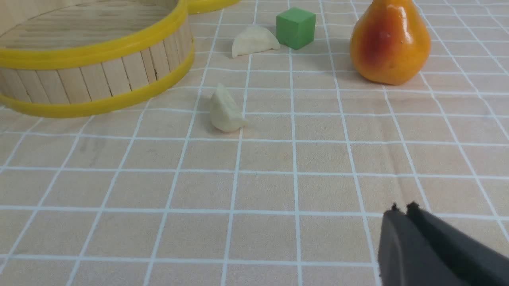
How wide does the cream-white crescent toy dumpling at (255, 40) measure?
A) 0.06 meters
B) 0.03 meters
B
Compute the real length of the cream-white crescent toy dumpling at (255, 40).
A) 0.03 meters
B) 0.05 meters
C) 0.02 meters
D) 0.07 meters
B
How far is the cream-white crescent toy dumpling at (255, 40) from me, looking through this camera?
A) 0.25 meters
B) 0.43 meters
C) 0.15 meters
B
